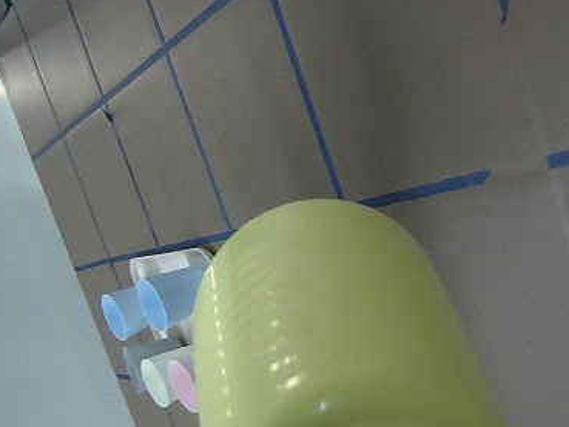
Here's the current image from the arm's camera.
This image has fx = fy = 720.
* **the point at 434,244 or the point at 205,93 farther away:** point at 205,93
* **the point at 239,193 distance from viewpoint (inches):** 33
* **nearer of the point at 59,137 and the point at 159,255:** point at 159,255
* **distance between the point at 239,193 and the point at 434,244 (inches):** 12
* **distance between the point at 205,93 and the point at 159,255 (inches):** 13
